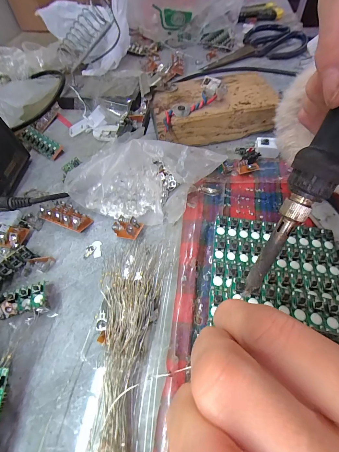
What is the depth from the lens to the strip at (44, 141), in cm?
29.9
